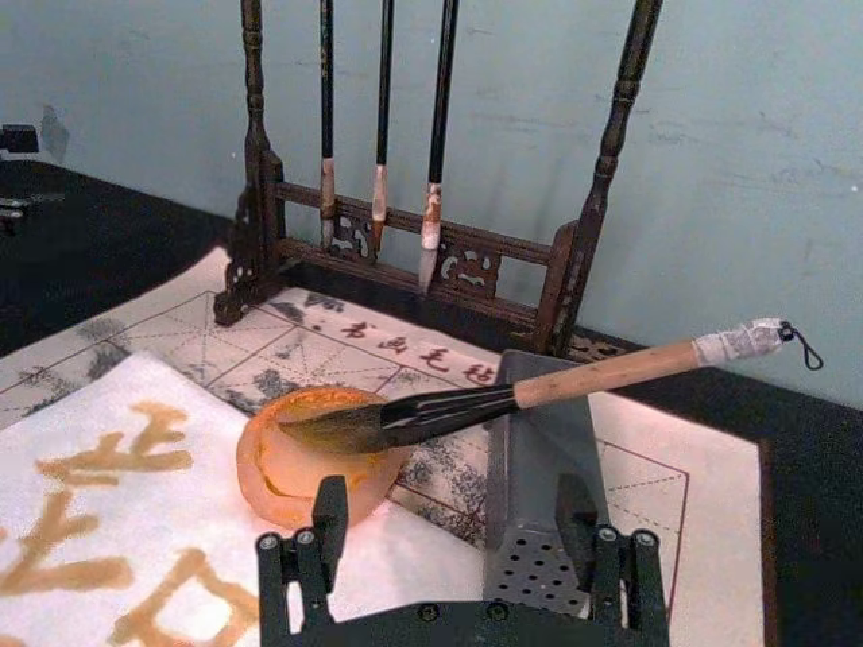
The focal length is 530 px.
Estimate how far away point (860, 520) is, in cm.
30.3
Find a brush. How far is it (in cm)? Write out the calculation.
Pixel: (418, 418)
Edges: (302, 442), (789, 338)
Size in the image = √((789 - 302)² + (442 - 338)²) = 498 px
Real size ≈ 24.0 cm
Distance = focal length × real size / size in the image = 530 × 24.0 / 498 = 25.5 cm
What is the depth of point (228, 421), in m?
0.33
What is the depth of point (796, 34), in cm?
32.5
